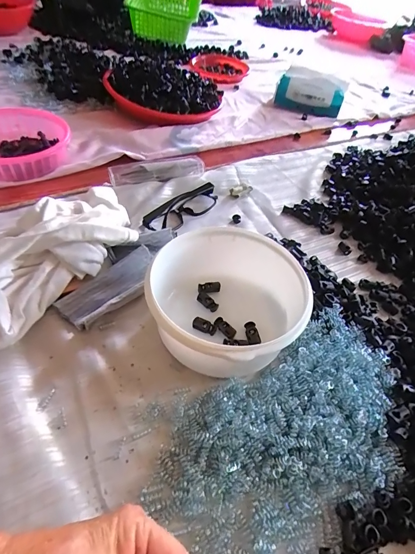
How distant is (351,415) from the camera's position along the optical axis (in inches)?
12.15

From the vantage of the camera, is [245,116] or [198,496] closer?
[198,496]

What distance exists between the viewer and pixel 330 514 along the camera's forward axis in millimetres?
273

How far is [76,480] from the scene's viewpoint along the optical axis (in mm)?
279

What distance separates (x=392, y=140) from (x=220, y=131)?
38.7 centimetres

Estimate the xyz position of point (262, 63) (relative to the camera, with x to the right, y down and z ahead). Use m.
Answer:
(0.193, -0.756, 1.212)

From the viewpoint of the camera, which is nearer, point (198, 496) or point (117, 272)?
point (198, 496)

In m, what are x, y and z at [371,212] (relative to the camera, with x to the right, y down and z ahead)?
(0.249, -0.098, 0.520)

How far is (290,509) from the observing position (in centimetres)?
27.3

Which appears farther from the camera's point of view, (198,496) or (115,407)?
(115,407)

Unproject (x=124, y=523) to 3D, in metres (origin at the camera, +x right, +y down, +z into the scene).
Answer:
(-0.052, 0.154, 0.214)

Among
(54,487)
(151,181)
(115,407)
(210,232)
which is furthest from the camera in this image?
(151,181)

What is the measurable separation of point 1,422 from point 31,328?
0.334ft

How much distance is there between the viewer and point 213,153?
672 millimetres

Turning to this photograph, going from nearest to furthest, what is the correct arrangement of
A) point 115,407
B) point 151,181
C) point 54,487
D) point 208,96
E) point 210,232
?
point 54,487
point 115,407
point 210,232
point 151,181
point 208,96

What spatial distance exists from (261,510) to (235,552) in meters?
0.03

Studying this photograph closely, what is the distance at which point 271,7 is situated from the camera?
2.18m

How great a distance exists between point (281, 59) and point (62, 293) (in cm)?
123.8

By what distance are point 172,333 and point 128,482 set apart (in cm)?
12.6

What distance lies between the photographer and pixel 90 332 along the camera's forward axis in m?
0.37

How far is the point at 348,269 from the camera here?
1.561 feet

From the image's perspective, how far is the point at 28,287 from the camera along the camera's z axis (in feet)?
1.22

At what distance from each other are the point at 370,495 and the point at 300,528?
0.218ft
